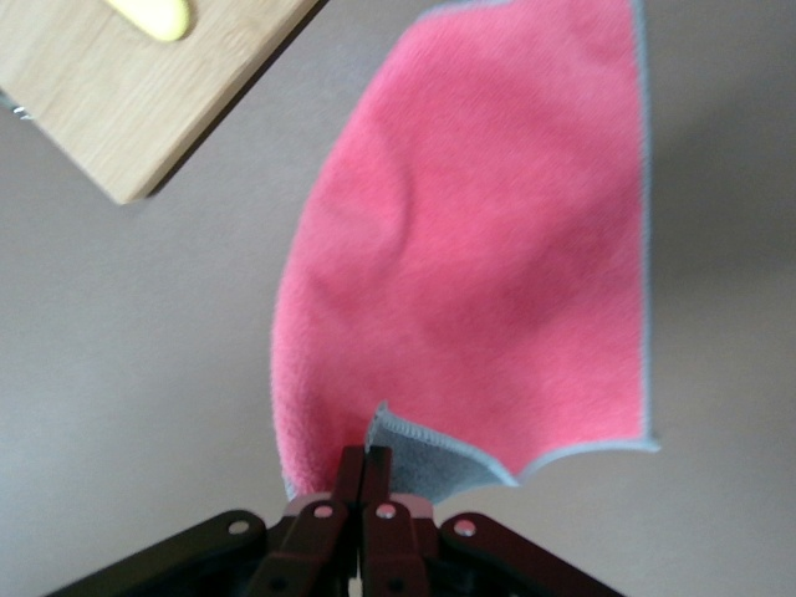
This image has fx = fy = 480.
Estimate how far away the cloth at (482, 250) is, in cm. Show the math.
True size: about 16.7 cm
Edges: (290, 255), (647, 246)
Apparent size = sqrt((647 - 290)^2 + (255 - 246)^2) = 357 px
Distance from the camera = focal length * true size / apparent size = 480 * 16.7 / 357 = 22.5 cm
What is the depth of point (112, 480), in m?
0.335
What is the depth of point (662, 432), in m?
0.266
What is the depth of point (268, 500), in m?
0.323
